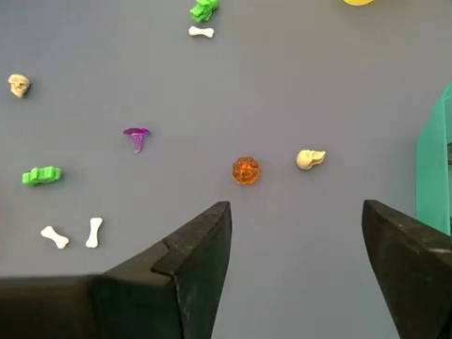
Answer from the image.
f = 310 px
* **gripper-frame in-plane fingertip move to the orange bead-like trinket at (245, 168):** left by 30 mm, down by 35 mm
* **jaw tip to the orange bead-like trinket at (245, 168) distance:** 153 mm
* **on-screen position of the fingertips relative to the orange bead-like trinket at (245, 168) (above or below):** below
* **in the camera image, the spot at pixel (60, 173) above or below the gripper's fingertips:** above
